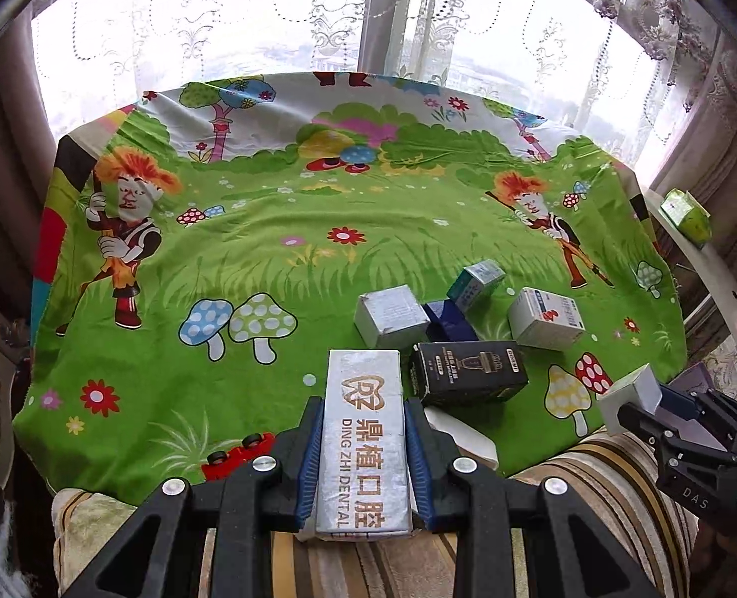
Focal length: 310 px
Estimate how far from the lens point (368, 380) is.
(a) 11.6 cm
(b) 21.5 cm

a

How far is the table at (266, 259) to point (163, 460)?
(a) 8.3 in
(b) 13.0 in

a

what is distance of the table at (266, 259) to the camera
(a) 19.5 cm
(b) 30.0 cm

b

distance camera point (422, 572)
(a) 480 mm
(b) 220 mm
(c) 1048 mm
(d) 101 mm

d

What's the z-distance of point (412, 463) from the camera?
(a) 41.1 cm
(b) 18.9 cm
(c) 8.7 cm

c

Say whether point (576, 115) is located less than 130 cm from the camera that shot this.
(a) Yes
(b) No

a

